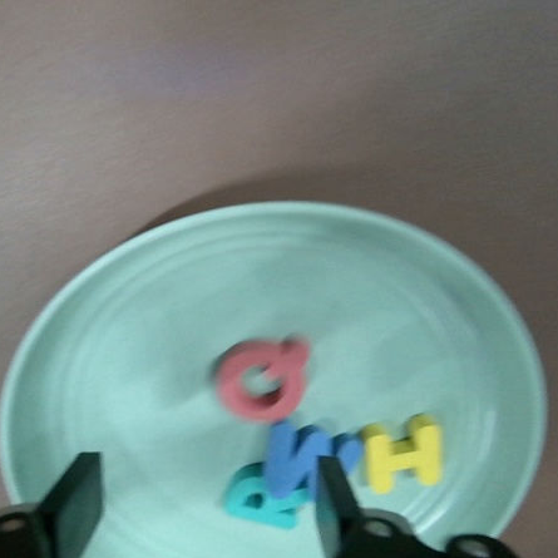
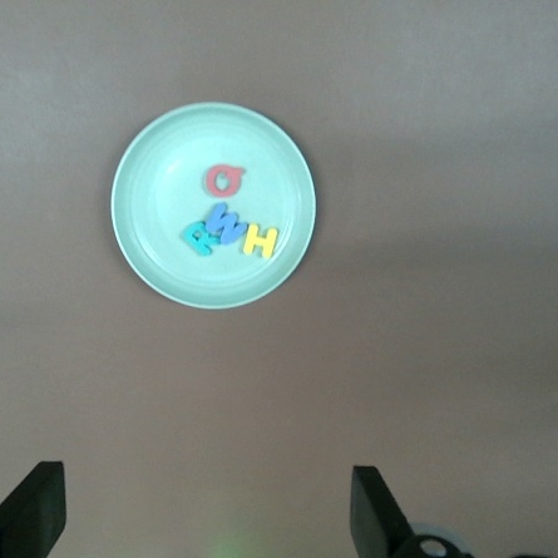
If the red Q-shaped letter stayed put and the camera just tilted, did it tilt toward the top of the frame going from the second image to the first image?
yes

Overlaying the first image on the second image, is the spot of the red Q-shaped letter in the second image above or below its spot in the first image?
above

